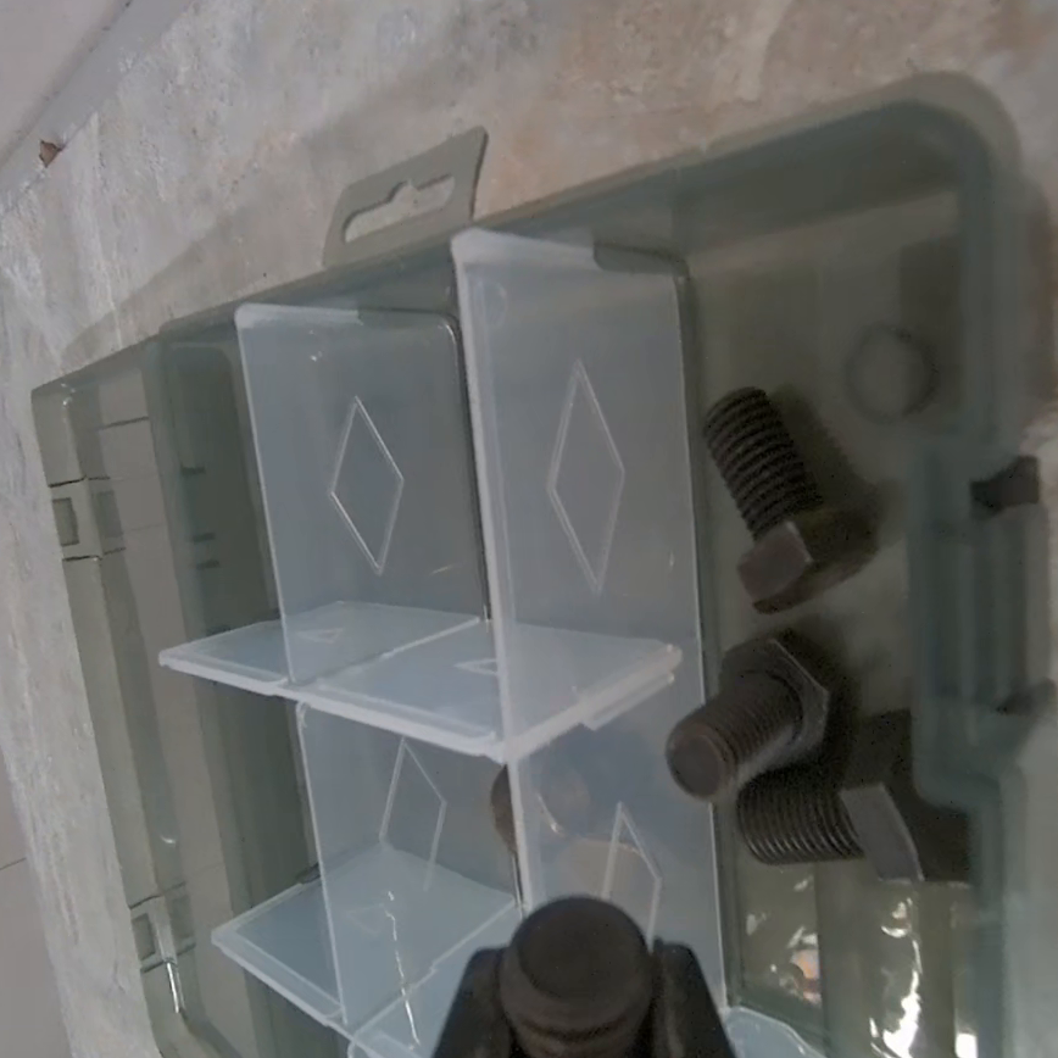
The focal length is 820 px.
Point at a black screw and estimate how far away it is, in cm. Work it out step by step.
Pixel: (574, 972)
Edges: (517, 1047), (645, 1047)
Apparent span = 645 - 517 = 128 px
True span ≈ 1.2 cm
Depth = focal length * true span / apparent span = 820 * 1.2 / 128 = 7.7 cm
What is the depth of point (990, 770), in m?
0.093
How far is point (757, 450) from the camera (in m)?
0.138
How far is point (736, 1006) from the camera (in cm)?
18.0
